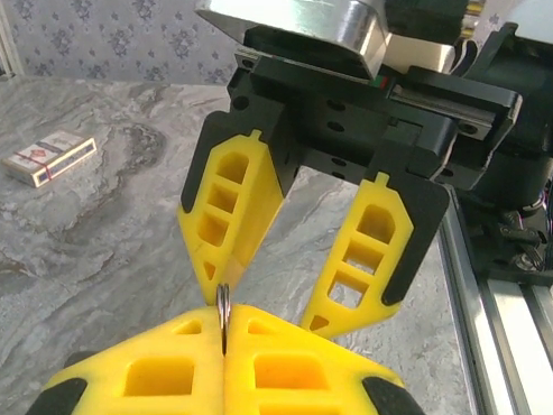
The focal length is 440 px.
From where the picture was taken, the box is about 0.476m away.
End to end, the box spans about 0.093m.
